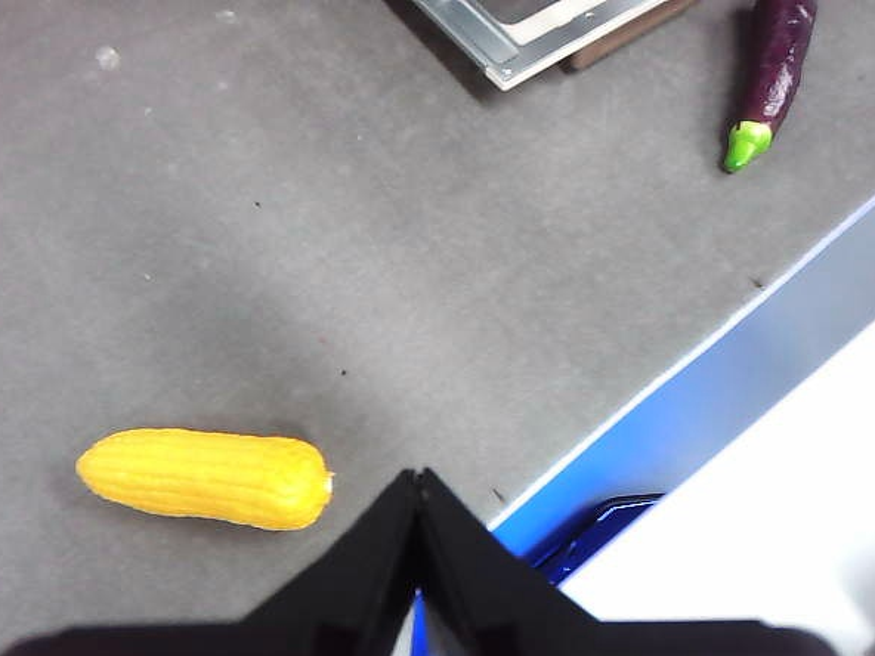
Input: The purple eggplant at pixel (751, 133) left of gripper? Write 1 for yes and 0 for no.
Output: 0
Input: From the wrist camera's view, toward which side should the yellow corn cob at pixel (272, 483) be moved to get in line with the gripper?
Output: Right.
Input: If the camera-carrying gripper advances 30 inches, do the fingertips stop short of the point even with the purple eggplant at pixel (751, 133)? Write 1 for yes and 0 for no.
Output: 0
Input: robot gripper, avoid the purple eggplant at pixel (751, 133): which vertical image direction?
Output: Down.
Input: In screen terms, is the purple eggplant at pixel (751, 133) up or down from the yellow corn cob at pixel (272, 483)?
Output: Up.
